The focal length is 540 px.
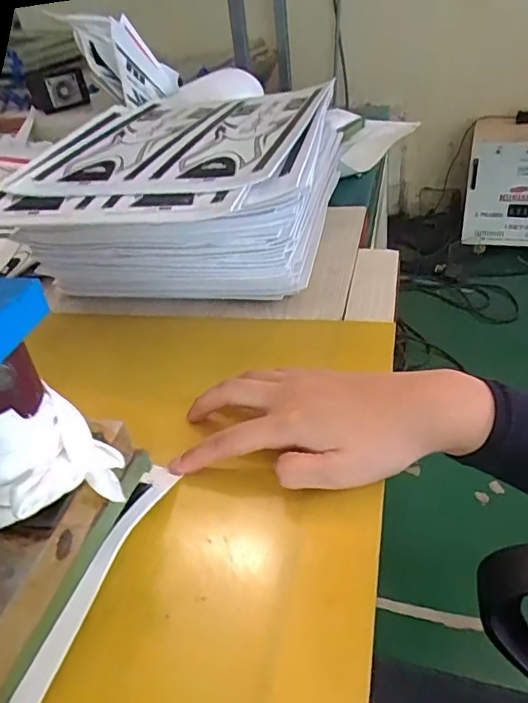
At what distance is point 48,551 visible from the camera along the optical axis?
0.24 meters

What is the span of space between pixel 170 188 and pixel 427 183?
2.32m

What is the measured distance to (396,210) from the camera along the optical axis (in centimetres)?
231.0

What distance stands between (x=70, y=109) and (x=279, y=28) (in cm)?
132.4

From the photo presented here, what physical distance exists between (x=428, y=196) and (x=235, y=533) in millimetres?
2224

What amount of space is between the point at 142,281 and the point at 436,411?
0.991 feet

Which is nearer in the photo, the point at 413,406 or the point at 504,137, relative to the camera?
the point at 413,406

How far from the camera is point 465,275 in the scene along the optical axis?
1999 mm

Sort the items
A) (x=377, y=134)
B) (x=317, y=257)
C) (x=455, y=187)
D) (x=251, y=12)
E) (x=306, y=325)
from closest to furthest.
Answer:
(x=306, y=325) → (x=317, y=257) → (x=377, y=134) → (x=251, y=12) → (x=455, y=187)

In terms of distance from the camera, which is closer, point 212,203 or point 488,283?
point 212,203

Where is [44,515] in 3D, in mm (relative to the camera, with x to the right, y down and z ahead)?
(-98, 74, 244)

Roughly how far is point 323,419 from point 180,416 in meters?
0.12

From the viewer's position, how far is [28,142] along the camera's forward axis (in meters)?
0.89

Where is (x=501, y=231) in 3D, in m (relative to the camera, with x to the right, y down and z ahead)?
(0.888, -0.450, 2.035)

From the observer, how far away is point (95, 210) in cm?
42.4

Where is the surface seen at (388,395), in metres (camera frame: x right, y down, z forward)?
(0.073, 0.026, 0.319)

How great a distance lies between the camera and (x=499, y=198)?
1.98 meters

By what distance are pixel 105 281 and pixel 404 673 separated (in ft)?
1.33

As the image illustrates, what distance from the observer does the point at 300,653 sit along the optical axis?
0.875ft

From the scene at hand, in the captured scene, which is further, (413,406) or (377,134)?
(377,134)

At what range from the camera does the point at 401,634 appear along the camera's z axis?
3.442 ft

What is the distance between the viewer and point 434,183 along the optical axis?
2481mm

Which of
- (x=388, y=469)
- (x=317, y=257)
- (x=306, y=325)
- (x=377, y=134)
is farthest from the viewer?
(x=377, y=134)
